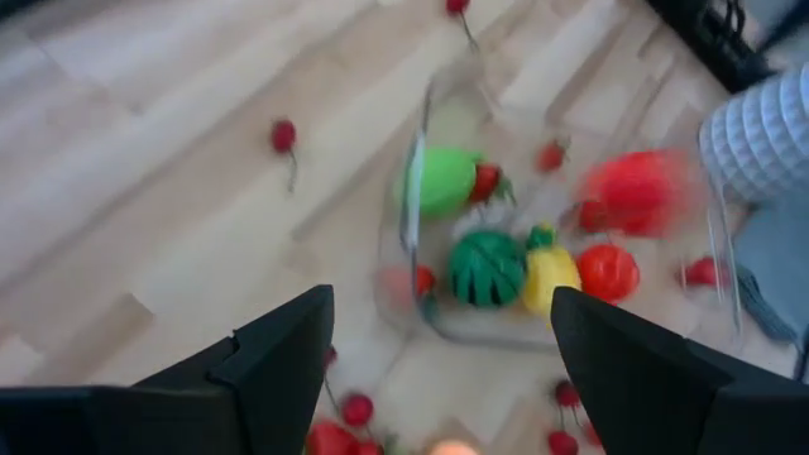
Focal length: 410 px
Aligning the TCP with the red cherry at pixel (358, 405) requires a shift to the left.
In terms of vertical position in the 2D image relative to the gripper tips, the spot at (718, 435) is further down.
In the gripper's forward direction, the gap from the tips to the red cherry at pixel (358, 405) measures 12.7 cm.
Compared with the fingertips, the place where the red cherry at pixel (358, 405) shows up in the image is lower.
